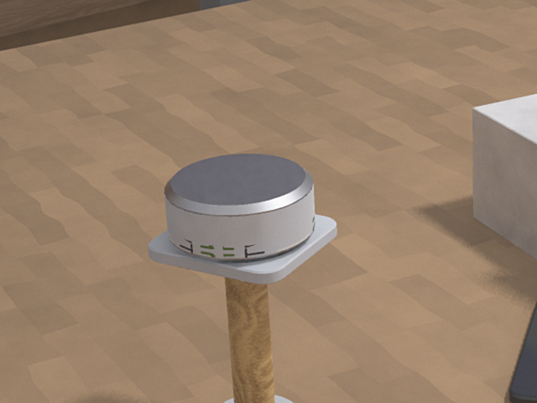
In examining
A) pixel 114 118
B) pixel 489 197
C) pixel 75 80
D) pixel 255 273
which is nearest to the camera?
pixel 255 273

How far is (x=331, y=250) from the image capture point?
46.73 inches

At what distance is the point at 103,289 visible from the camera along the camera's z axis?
1.148m

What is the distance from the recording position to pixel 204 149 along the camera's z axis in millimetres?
1396

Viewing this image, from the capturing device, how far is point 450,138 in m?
1.386

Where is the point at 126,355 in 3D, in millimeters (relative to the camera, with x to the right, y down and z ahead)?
(-95, 103, 1053)

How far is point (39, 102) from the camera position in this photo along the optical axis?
1539 mm

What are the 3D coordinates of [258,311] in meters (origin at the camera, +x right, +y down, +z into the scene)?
(-0.006, 0.064, 0.916)

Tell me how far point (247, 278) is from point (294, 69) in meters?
0.747

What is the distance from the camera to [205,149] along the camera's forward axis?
1396 mm

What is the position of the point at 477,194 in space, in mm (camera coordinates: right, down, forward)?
(162, -6, 1213)

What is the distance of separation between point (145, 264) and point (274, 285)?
0.354ft

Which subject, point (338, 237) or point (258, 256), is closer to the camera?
point (258, 256)

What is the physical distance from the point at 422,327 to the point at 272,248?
0.232 metres

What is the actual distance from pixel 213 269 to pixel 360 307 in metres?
0.245

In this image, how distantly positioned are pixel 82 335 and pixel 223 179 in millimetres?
241

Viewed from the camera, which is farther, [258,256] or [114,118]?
[114,118]

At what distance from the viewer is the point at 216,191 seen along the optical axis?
877mm

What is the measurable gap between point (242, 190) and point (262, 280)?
5.3cm

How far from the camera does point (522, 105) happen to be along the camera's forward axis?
1190 millimetres

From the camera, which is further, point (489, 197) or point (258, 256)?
point (489, 197)

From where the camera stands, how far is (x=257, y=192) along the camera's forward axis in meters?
0.872

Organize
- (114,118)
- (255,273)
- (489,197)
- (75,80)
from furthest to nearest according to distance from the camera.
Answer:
1. (75,80)
2. (114,118)
3. (489,197)
4. (255,273)
